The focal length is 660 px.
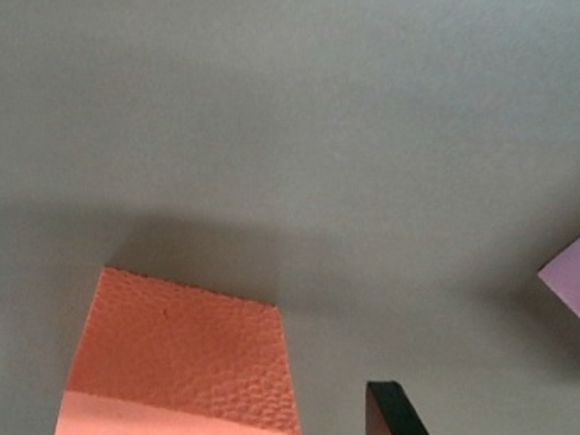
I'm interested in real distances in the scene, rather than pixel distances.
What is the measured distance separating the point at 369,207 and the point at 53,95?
103 mm

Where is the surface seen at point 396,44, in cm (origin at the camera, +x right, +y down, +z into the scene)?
(3.1, -5.0, 19.0)

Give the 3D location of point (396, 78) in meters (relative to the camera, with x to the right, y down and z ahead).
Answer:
(0.031, -0.041, 0.194)

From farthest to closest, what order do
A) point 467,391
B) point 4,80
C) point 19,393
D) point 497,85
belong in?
1. point 467,391
2. point 19,393
3. point 497,85
4. point 4,80

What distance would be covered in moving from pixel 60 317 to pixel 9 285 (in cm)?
2.0

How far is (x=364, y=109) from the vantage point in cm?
19.7

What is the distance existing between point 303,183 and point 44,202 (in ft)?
0.264

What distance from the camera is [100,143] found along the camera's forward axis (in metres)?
0.191

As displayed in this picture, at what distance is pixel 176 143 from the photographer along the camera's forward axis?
0.637 ft

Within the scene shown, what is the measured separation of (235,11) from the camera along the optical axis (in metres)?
0.179

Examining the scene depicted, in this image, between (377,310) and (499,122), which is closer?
(499,122)

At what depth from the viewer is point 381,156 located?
8.03 inches

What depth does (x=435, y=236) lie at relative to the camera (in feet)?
0.717

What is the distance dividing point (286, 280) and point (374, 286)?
0.097 feet

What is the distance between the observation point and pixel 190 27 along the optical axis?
7.08 inches

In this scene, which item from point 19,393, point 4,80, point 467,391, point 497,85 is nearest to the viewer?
point 4,80

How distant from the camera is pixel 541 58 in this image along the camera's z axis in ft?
0.648

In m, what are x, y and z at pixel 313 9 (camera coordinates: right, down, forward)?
(0.007, -0.059, 0.182)

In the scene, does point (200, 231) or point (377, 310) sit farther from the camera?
point (377, 310)

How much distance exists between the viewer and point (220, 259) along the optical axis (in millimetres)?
213

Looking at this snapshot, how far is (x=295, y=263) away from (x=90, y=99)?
8.3 cm

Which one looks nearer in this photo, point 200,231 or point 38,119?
point 38,119

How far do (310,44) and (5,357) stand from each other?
14.5 cm
